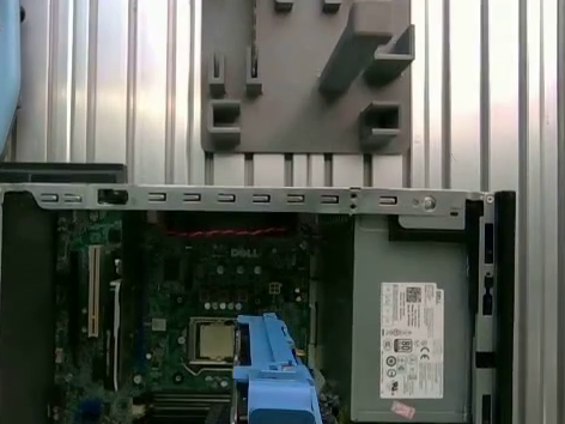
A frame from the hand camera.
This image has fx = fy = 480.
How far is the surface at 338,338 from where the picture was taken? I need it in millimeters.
366 millimeters
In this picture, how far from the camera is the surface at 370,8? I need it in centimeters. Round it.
35 centimeters
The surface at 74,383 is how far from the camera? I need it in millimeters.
427 millimeters
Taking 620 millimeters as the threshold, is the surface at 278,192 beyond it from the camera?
nope
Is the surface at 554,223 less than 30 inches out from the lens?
yep
